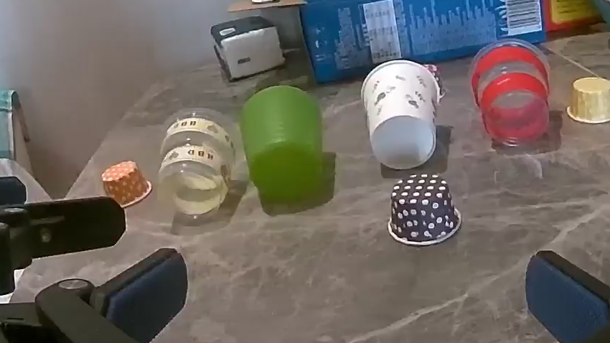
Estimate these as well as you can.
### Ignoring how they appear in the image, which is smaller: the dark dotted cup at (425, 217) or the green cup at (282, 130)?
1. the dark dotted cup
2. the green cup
1

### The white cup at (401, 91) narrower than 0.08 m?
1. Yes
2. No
1

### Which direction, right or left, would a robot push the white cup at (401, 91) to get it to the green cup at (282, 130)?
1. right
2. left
2

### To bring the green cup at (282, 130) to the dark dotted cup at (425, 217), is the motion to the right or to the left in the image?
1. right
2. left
1

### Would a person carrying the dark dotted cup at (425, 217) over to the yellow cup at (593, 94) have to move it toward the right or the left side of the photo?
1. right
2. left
1

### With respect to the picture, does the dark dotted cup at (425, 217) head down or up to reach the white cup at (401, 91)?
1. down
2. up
2

